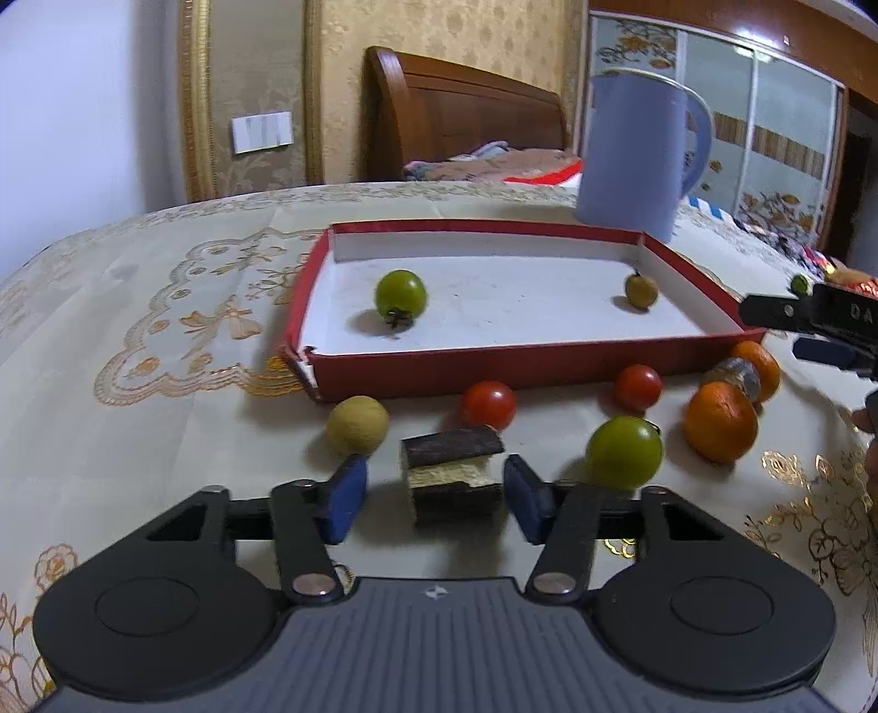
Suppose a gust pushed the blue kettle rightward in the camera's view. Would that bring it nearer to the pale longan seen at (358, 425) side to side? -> No
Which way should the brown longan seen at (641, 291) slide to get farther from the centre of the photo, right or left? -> Right
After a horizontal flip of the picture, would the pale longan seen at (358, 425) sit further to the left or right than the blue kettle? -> Right
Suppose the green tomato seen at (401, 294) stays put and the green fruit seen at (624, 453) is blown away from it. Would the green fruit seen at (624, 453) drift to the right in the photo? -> Yes
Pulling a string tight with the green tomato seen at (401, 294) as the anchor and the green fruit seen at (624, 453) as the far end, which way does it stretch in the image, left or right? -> Right
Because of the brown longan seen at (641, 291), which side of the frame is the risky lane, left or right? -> Right
